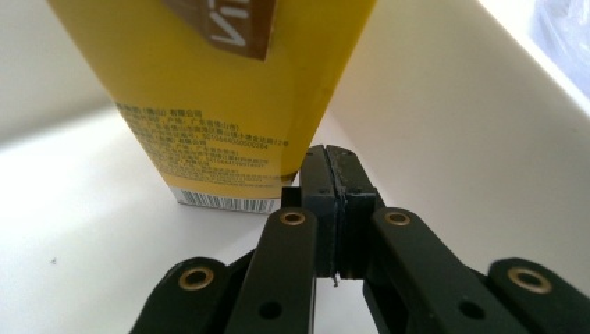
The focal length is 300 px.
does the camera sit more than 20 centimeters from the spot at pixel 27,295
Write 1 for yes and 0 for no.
0
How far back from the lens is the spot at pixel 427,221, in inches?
Close to 4.8 inches.
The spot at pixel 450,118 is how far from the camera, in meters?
0.092 meters.
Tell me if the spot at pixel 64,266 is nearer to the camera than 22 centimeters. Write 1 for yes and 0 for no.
1
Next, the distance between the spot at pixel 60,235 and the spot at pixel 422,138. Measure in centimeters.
Around 13.4 centimeters.
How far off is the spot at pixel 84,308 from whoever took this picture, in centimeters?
About 10.1 centimeters.
